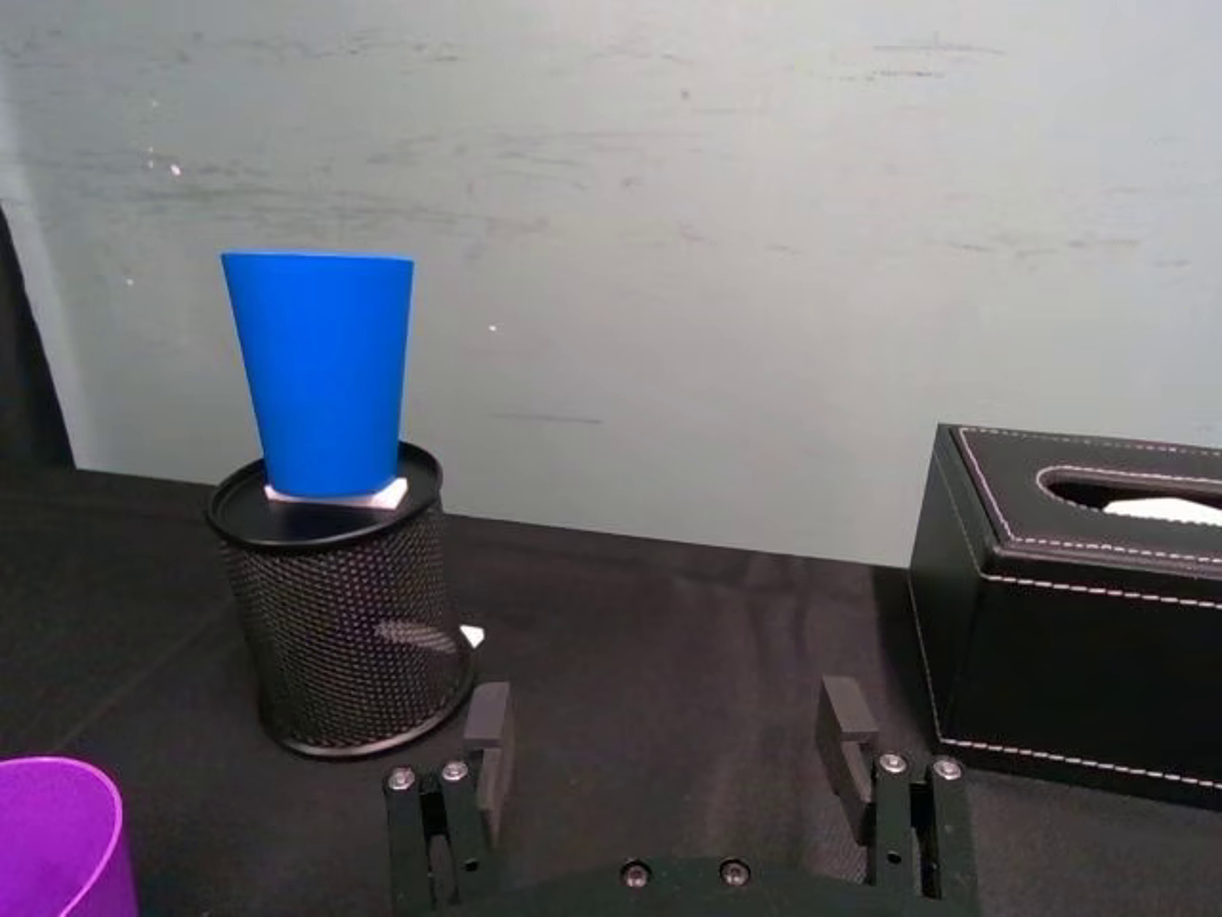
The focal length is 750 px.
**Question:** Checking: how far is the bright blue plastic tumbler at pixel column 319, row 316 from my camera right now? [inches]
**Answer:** 9.2 inches.

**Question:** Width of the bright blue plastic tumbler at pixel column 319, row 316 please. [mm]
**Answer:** 50 millimetres.

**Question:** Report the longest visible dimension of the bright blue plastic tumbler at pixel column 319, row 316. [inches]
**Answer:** 3.2 inches.

